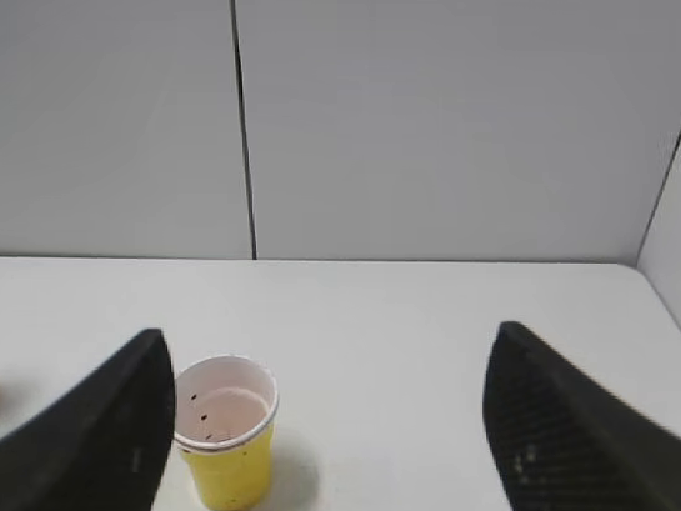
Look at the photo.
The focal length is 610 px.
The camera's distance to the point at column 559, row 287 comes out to 575 millimetres.
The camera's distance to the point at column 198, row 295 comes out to 572 millimetres.
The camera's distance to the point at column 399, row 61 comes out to 509 millimetres.
